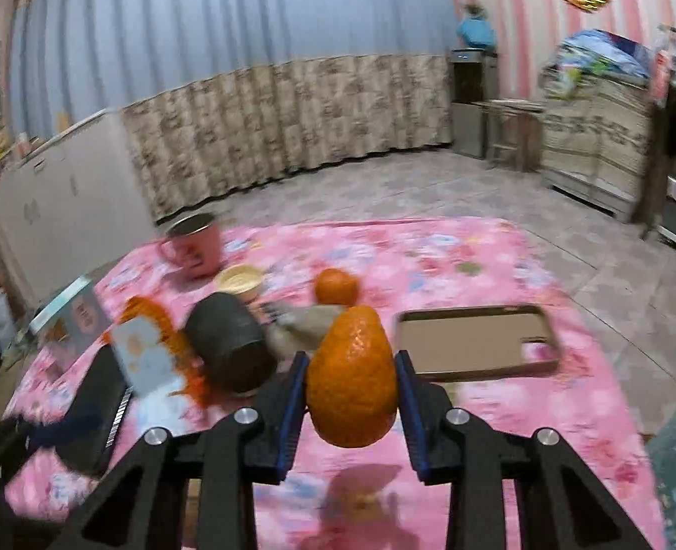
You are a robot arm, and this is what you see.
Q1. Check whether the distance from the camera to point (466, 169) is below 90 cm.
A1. Nope.

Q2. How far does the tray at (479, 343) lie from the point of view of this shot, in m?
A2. Depth: 0.227 m.

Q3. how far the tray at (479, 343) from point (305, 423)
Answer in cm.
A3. Around 14.9 cm, point to point.

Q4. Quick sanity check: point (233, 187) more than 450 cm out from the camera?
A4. Nope.

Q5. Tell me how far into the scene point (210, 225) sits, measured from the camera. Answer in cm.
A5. The camera is 37.6 cm from point (210, 225).

